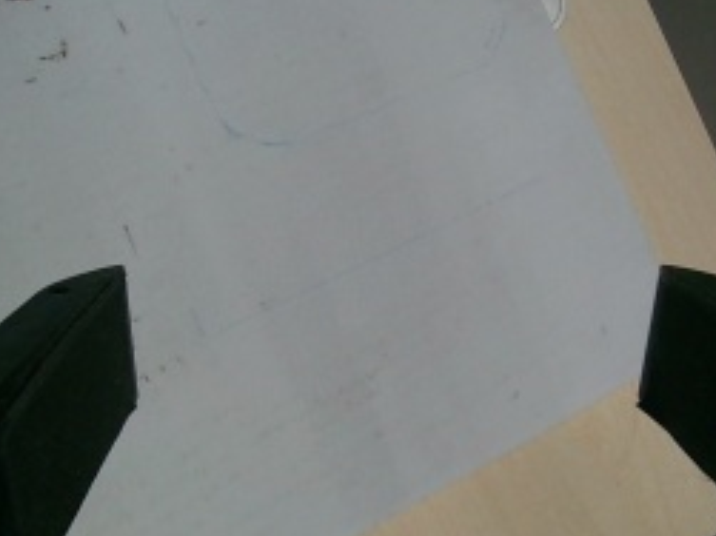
Say how far pixel (346, 417) is from pixel (668, 126). Use millimeters.
275
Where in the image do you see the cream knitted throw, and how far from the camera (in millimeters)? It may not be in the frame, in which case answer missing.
missing
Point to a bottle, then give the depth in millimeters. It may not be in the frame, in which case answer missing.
missing
How far does the camera sit from the bare sheet at (298, 135)? Use millimeters. It may not be in the frame, in which case answer missing.
319
